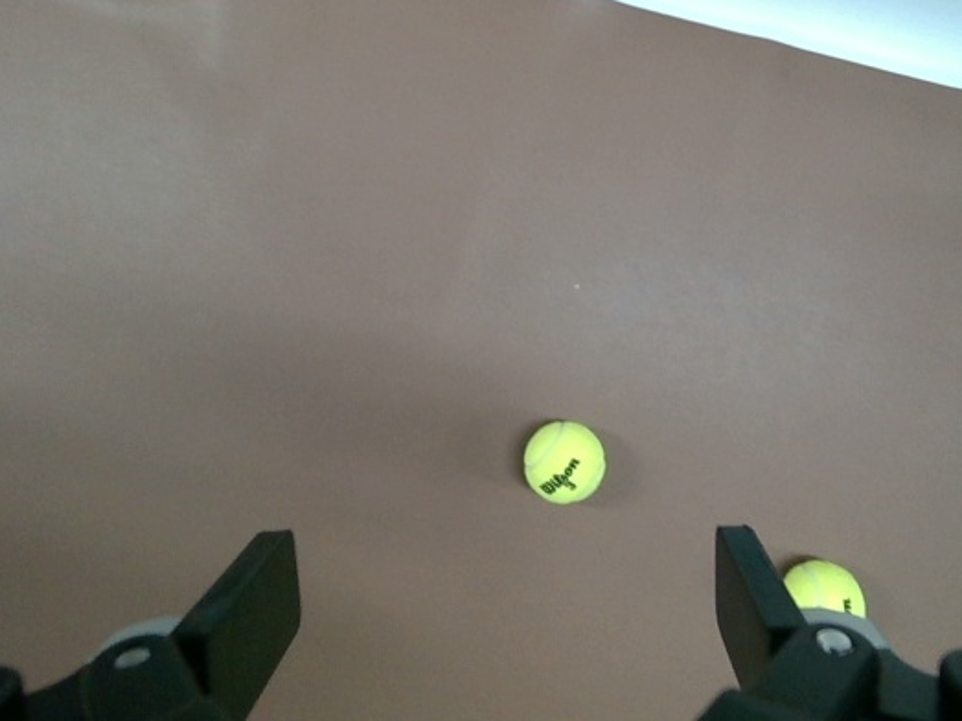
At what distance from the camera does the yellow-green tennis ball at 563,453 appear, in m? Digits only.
0.596
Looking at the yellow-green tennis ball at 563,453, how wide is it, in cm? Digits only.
6.7
